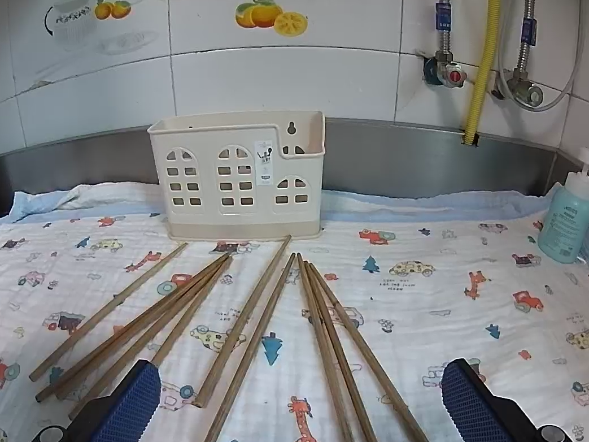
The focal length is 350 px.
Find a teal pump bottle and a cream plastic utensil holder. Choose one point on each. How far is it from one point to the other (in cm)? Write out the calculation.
Teal pump bottle: pixel (570, 220), depth ≈ 35.5 cm
Cream plastic utensil holder: pixel (237, 183), depth ≈ 37.1 cm
Gap in the image plane ≈ 43.0 cm
Depth gap = 37.1 - 35.5 = 1.6 cm
Distance = sqrt(gap in the image plane^2 + depth gap^2) = sqrt(43.0^2 + 1.6^2) = 43.0 cm
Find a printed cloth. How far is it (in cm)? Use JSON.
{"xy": [468, 322], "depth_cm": 30.4}
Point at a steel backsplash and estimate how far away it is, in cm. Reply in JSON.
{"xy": [412, 152], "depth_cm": 48.0}
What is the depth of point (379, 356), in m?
0.277
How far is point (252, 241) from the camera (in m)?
0.413
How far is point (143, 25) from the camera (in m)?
0.384
